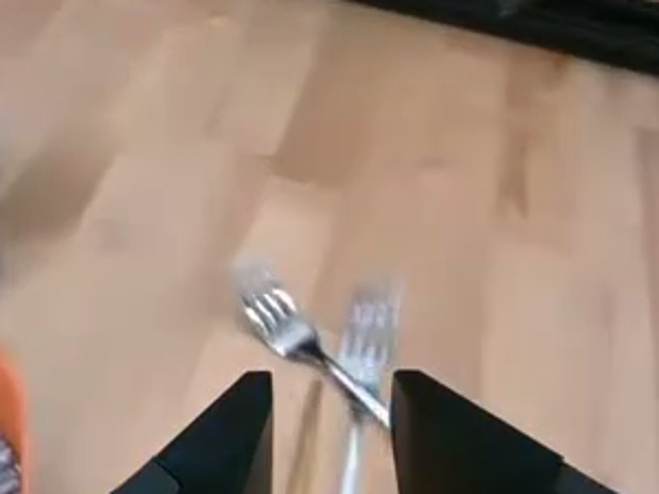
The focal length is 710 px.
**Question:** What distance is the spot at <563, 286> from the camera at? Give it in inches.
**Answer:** That's 16.7in.

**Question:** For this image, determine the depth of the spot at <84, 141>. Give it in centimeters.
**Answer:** I'd estimate 43.1cm.

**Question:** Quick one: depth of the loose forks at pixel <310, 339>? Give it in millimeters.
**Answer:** I'd estimate 367mm.

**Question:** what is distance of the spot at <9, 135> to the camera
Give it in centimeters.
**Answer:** It's roughly 42.3cm from the lens.

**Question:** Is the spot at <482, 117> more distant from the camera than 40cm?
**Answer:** yes

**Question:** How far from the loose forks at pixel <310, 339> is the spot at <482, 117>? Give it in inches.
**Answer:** 9.0in

